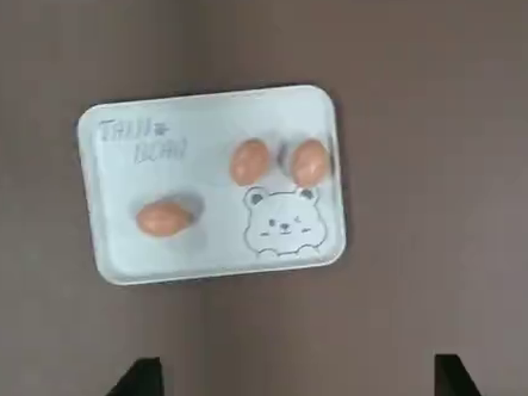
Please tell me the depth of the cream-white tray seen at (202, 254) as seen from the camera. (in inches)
about 22.7 in

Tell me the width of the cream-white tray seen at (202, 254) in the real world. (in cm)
about 22.3 cm

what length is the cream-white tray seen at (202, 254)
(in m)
about 0.316 m

